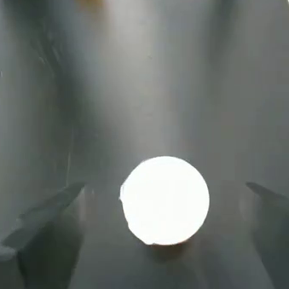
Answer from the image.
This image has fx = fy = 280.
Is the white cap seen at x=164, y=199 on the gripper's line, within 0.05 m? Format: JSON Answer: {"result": true}
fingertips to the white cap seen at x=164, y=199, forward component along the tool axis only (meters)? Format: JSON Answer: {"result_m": 0.032}
